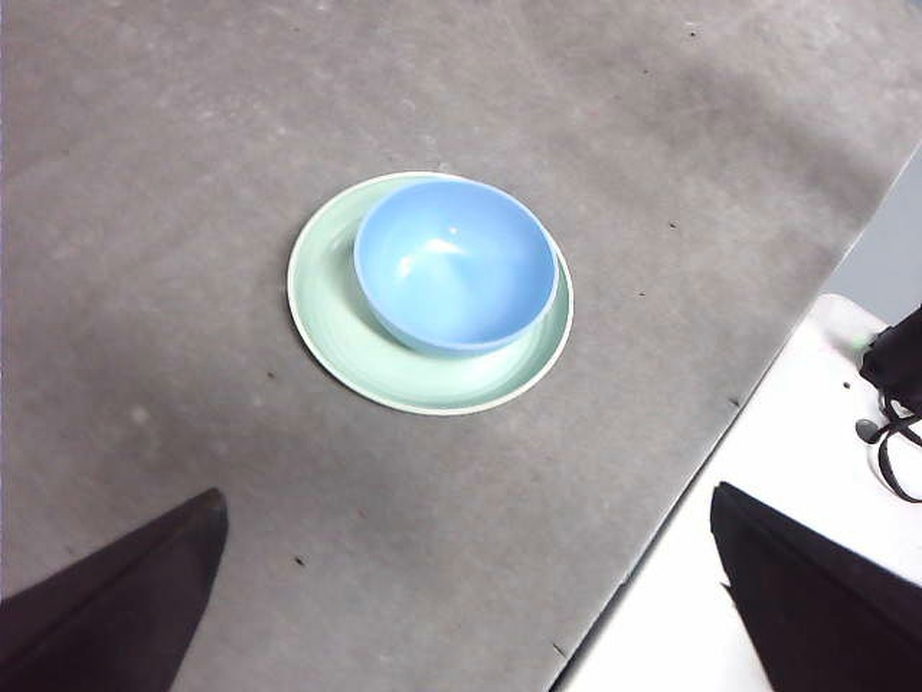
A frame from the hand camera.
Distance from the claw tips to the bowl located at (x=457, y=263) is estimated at 0.37 metres.
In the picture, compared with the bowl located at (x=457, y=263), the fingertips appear lower.
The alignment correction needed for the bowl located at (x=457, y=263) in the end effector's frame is 0.01 metres to the left and 0.04 metres down.
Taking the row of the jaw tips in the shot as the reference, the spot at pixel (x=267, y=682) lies below it.
